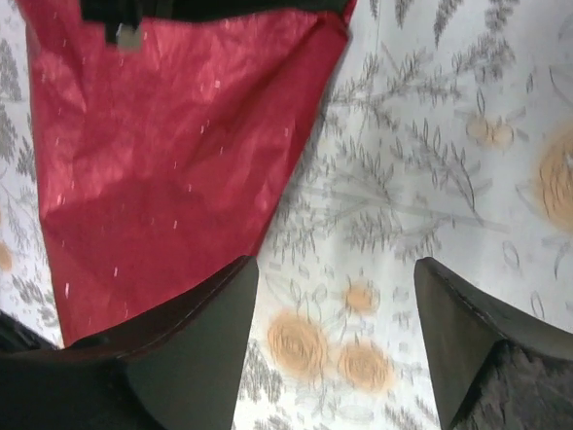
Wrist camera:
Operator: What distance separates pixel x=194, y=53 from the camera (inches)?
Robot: Somewhere near 8.5 inches.
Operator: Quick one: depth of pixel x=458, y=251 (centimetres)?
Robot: 17.9 centimetres.
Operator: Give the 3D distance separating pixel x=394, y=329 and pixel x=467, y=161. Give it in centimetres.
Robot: Best guess: 9.0 centimetres.
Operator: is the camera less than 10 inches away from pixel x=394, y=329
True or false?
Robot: true
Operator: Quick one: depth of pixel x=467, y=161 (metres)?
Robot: About 0.170 metres from the camera.
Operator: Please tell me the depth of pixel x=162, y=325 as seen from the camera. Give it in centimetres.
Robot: It's about 8.9 centimetres away.
